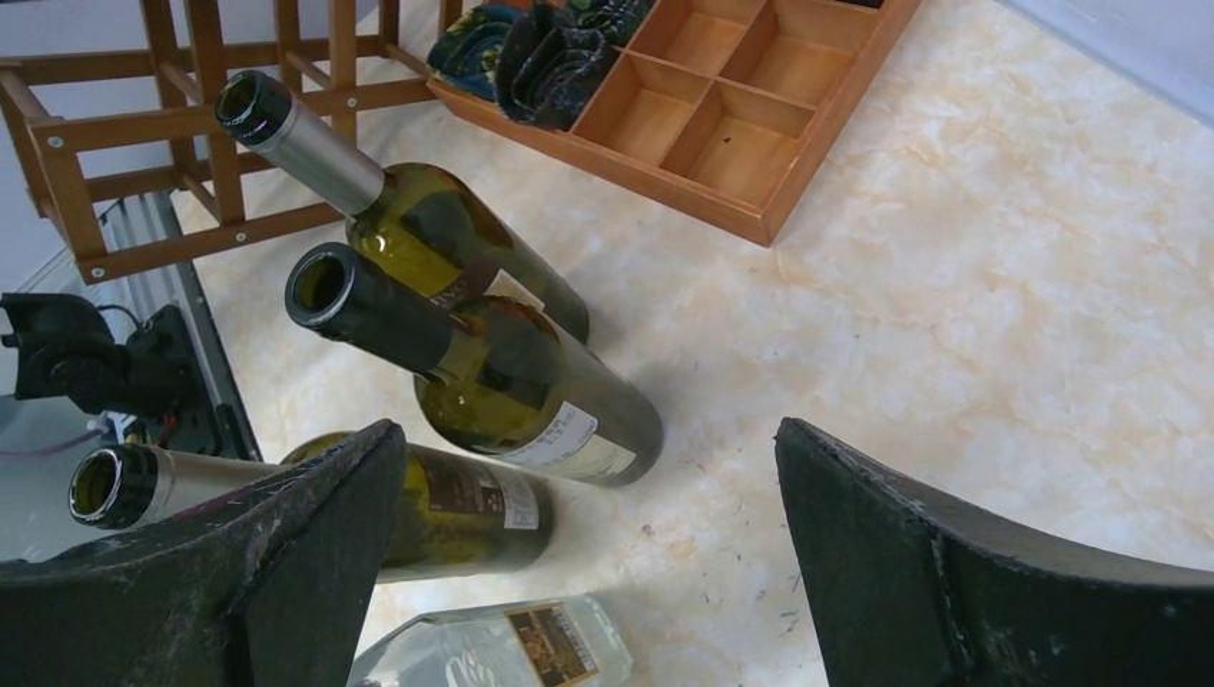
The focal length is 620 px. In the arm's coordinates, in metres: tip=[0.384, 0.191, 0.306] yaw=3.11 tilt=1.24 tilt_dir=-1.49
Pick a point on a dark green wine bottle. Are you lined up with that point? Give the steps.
Dark green wine bottle: pixel (524, 400)
Spot straight below the gripper: (733, 523)
Error right in the image ≈ -0.064 m
Error up in the image ≈ 0.039 m
Image right, in the arm's axes = (cos(yaw), sin(yaw)) = (cos(3.11), sin(3.11)) = (-1.000, 0.032)
Image up, in the arm's axes = (-sin(yaw), cos(yaw)) = (-0.032, -1.000)
Move = error right * image right + error up * image up = -0.064 * (-1.000, 0.032) + 0.039 * (-0.032, -1.000) = (0.063, -0.041) m
Target = tip + move = (0.384, 0.191) + (0.063, -0.041) = (0.447, 0.150) m
Length of the move = sqrt(0.063^2 + (-0.041)^2) = 0.075 m
Lined up (within 0.02 m)? 0.075 >= 0.02, so no
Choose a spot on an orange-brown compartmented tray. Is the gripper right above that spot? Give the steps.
Orange-brown compartmented tray: pixel (735, 85)
Spot straight below the gripper: (733, 523)
Error right in the image ≈ 0.029 m
Error up in the image ≈ 0.299 m
Image right, in the arm's axes = (cos(yaw), sin(yaw)) = (cos(3.11), sin(3.11)) = (-1.000, 0.032)
Image up, in the arm's axes = (-sin(yaw), cos(yaw)) = (-0.032, -1.000)
Move = error right * image right + error up * image up = 0.029 * (-1.000, 0.032) + 0.299 * (-0.032, -1.000) = (-0.039, -0.298) m
Target = tip + move = (0.384, 0.191) + (-0.039, -0.298) = (0.345, -0.107) m
Length of the move = sqrt((-0.039)^2 + (-0.298)^2) = 0.301 m
Lined up (within 0.02 m)? 0.301 >= 0.02, so no
